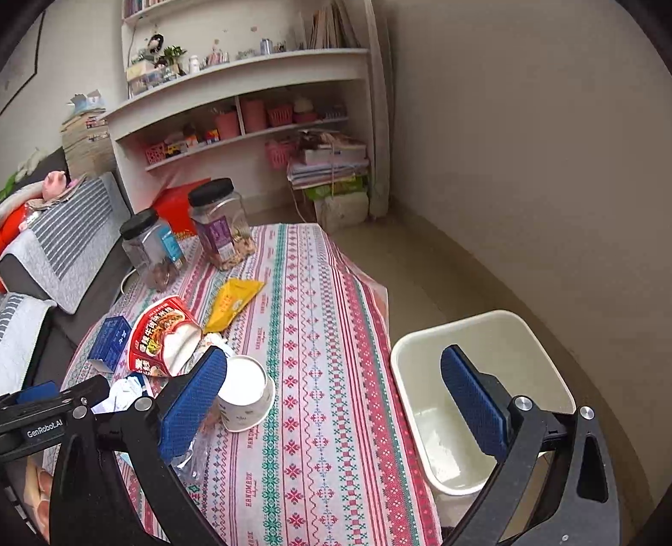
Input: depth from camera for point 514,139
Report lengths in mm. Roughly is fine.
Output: 467
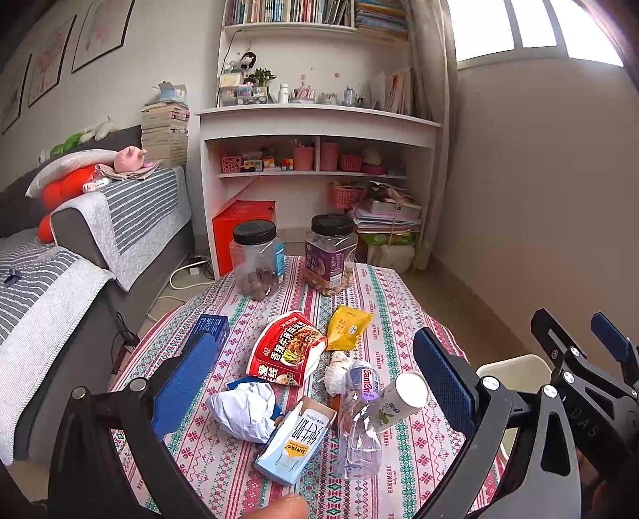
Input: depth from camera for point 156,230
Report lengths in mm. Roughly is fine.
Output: 833
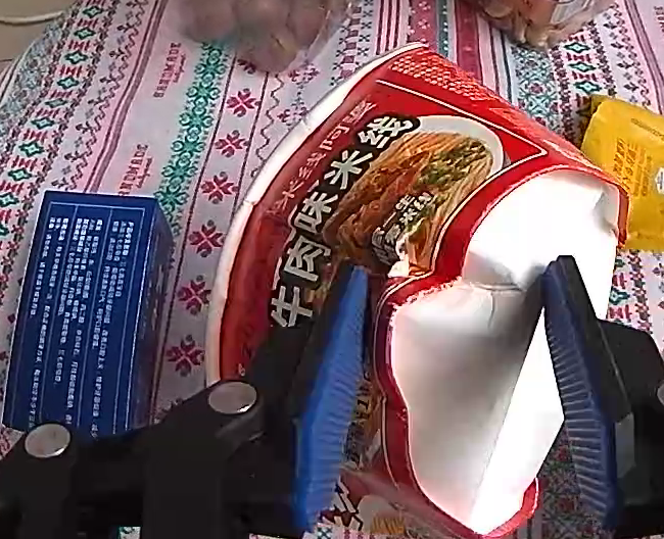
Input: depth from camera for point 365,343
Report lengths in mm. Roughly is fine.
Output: 120
